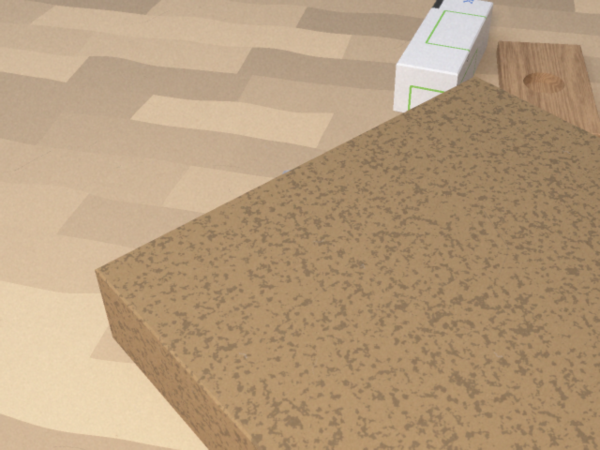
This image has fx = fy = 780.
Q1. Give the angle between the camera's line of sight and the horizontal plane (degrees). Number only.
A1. 41

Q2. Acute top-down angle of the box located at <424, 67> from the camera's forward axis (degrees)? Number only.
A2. 23

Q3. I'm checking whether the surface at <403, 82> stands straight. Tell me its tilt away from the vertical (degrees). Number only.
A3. 0

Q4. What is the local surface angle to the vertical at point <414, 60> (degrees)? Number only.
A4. 90

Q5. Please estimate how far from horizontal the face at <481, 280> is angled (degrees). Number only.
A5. 0

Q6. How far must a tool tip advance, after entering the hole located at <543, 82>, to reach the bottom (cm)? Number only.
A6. 0.7

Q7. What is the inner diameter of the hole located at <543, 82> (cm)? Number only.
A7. 2.3

